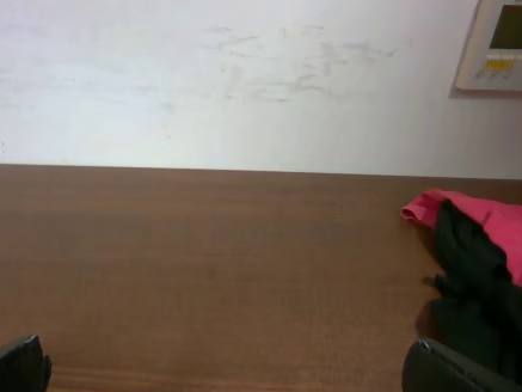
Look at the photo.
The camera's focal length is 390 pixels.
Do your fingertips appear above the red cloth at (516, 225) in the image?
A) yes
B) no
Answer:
B)
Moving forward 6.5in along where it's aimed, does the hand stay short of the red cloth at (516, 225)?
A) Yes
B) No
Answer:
A)
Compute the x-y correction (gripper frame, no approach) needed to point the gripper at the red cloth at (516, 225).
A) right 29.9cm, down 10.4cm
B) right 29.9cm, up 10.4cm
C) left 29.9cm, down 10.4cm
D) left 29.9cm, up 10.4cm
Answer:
A)
